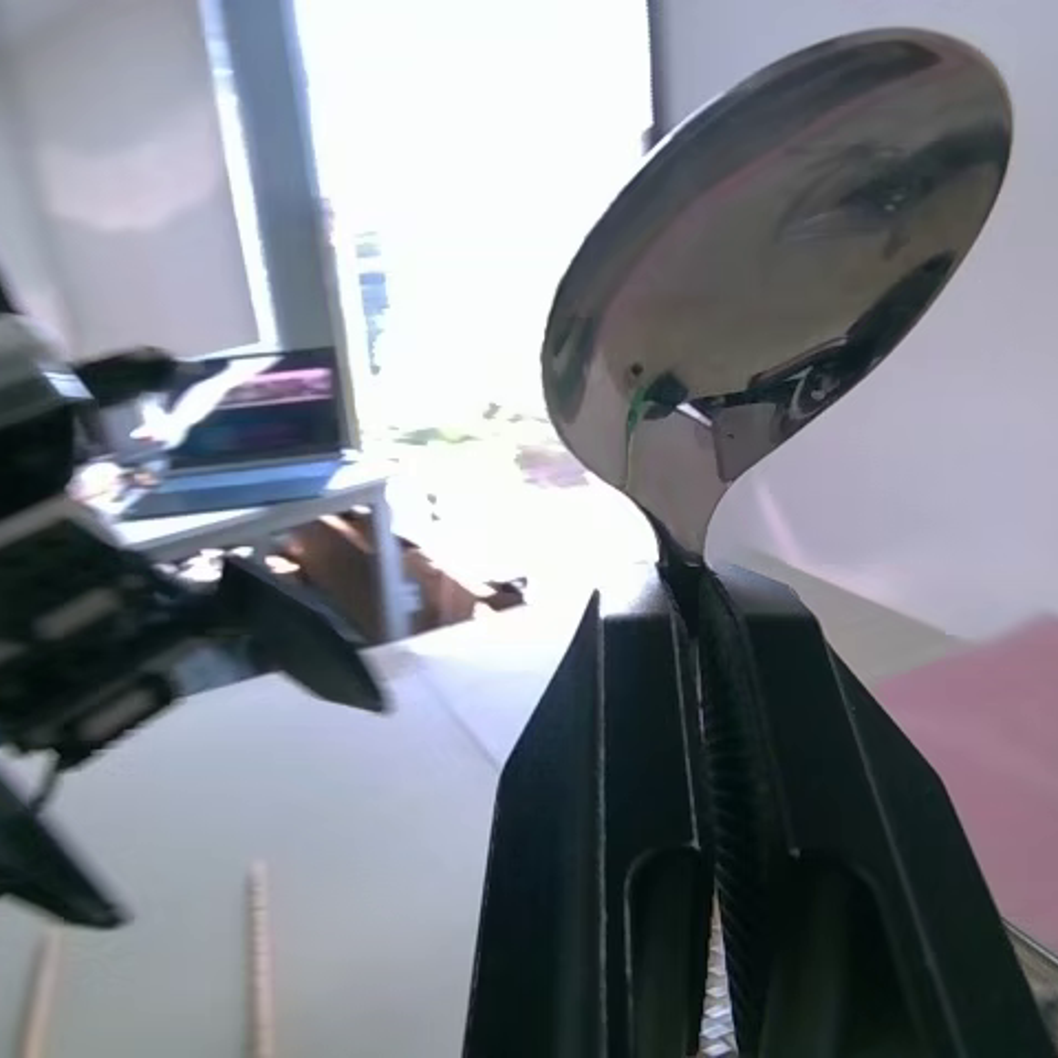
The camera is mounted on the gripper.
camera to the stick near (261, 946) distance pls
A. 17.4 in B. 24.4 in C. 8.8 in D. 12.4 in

A

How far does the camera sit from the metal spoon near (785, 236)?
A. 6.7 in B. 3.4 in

B

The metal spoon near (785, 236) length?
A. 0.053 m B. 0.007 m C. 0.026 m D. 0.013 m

A

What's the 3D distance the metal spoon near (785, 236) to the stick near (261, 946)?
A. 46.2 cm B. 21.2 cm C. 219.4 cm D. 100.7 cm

A

